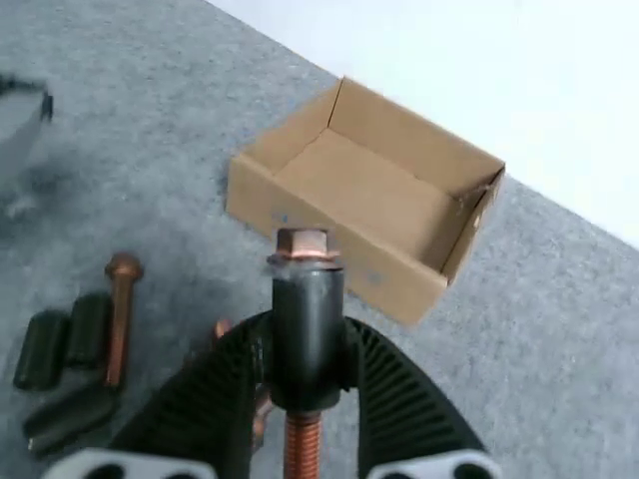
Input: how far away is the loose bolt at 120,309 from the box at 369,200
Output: 0.203 m
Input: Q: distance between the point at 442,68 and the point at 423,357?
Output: 0.280 m
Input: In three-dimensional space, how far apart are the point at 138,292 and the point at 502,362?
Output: 0.230 m
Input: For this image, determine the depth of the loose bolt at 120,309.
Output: 0.241 m
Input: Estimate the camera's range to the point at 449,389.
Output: 0.270 m
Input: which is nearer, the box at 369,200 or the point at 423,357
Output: the point at 423,357
